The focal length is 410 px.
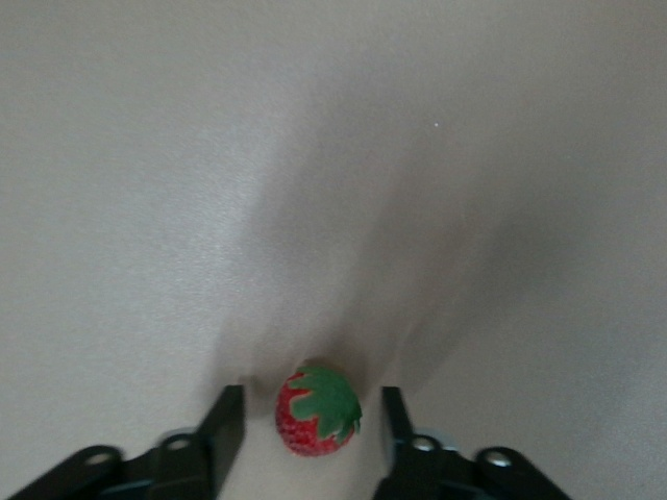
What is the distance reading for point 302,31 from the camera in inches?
5.71

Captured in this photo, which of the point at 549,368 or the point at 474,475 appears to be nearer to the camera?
the point at 474,475

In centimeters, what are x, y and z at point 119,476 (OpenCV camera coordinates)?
(-5.7, 5.8, 10.5)

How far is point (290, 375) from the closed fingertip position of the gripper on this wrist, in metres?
0.019

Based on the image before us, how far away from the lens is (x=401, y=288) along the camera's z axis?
15.4cm

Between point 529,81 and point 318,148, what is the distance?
0.267 feet

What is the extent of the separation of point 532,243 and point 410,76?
0.077 metres

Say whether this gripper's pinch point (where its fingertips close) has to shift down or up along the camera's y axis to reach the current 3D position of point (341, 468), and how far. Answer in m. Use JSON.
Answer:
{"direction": "down", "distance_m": 0.023}

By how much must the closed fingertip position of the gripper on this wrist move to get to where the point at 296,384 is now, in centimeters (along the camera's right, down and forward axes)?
(-0.4, -1.6, -2.3)

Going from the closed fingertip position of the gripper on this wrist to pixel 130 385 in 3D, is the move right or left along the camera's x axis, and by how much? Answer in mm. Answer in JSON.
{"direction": "left", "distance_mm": 70}

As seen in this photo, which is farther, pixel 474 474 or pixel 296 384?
pixel 296 384

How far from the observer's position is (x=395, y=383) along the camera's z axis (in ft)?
0.516

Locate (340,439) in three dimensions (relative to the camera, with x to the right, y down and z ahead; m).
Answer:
(0.001, 0.064, 0.139)

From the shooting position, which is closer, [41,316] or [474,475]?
[474,475]

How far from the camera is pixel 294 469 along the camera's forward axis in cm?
16.0

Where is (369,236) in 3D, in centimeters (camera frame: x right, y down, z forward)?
(1.2, -0.7, 15.2)

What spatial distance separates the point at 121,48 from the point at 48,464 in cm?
16.3

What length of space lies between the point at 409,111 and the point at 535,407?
0.125 meters

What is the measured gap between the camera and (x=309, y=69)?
0.480 ft

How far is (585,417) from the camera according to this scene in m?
0.159

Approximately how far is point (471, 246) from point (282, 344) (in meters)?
0.081

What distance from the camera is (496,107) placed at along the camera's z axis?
0.486ft

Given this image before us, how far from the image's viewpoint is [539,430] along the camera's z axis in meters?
0.159

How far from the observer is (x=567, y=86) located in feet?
0.484

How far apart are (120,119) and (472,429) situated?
0.179 meters
